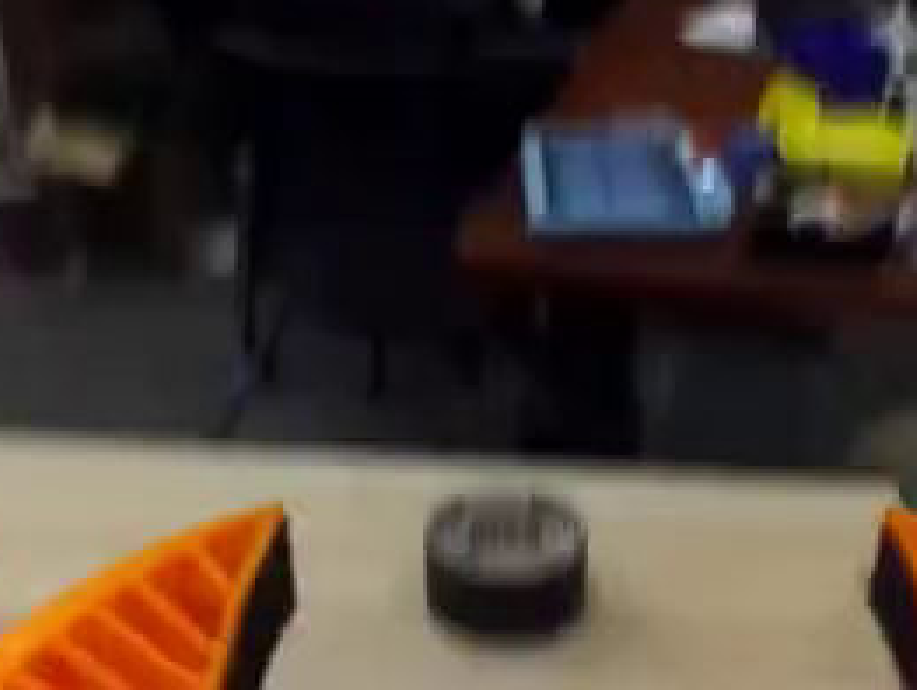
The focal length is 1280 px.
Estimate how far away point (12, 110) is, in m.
3.66
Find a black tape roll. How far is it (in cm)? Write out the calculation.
Location: (509, 537)
Opposite edges: (428, 567), (586, 567)
Size in the image = 586 - 428 = 158 px
Physical size ~ 8.0 cm
Depth = focal length * physical size / size in the image = 1280 * 8.0 / 158 = 64.8 cm
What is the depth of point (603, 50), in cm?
224.2
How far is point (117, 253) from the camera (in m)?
3.45
